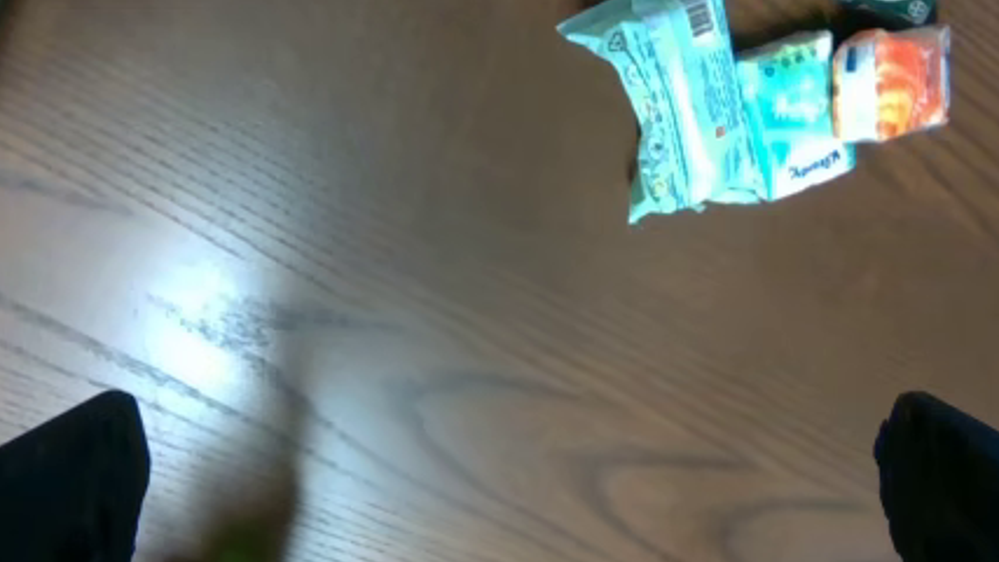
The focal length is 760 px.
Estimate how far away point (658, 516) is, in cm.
43.8
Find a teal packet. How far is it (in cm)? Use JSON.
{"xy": [658, 29], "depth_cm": 34.5}
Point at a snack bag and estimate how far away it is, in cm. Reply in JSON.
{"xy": [887, 64], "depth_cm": 35.6}
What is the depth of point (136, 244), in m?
0.355
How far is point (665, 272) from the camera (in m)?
0.409
